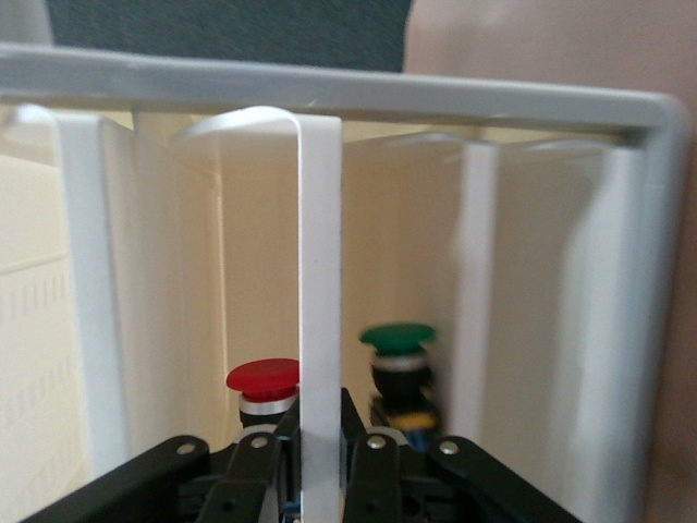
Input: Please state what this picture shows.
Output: The picture shows a black gripper reaching into a pale, divided container that holds a red-capped push button and a green-capped push button.
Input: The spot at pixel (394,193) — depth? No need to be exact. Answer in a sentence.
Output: From the lens, the spot at pixel (394,193) is about 270 mm away.
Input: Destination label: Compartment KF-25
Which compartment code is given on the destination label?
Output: The destination label gives the compartment code KF-25.
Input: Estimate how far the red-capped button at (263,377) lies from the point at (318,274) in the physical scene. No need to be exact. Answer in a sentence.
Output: As the crow flies, the point at (318,274) to the red-capped button at (263,377) is 63 mm.
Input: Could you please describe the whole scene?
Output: A white or pale grey container with upright dividers fills most of the view, and the black jaws of a gripper extend in from the bottom edge around one of the dividers. A push button with a red cap and another with a green cap rest in separate compartments. A dark, carpet-like surface and a pinkish-brown surface are visible beyond the container.
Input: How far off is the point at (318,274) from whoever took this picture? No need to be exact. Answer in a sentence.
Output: The point at (318,274) is at a depth of 118 mm.
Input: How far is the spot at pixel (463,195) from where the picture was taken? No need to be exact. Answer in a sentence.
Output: The camera depth at the spot at pixel (463,195) is 168 mm.
